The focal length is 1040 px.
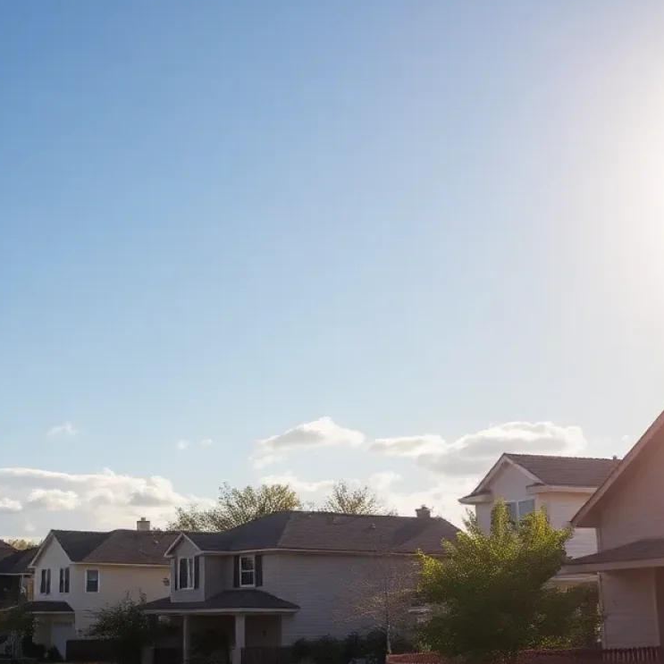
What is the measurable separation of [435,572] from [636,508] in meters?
9.52

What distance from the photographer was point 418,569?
44634 mm

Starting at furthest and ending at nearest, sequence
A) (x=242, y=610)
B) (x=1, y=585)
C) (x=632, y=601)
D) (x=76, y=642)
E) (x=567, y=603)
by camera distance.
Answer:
(x=1, y=585) > (x=76, y=642) > (x=242, y=610) > (x=632, y=601) > (x=567, y=603)

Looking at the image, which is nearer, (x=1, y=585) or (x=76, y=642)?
(x=76, y=642)

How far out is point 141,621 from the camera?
163 ft

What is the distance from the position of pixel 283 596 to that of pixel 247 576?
2.67 meters

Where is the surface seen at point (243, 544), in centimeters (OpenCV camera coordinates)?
(-423, 1018, 4941)

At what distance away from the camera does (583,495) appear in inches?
1508

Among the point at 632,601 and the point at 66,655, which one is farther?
the point at 66,655

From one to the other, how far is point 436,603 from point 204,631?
106 feet

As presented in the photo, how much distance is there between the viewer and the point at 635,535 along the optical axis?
2597 centimetres

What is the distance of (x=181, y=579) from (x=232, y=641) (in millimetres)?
4225

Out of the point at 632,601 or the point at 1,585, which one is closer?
the point at 632,601

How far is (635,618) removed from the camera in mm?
25366

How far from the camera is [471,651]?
708 inches

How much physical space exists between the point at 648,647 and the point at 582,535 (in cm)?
1440

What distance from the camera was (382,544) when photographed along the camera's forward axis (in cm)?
5077

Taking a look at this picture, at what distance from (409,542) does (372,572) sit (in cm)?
310

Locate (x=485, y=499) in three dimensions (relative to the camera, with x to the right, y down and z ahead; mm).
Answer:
(6110, 6654, 41244)

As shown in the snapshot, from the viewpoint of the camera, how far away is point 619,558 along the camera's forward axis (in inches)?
935

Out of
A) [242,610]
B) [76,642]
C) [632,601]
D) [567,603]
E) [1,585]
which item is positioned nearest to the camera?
[567,603]

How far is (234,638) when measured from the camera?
160 feet

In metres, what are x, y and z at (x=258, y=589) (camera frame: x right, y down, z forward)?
(-3.42, 12.02, 48.14)
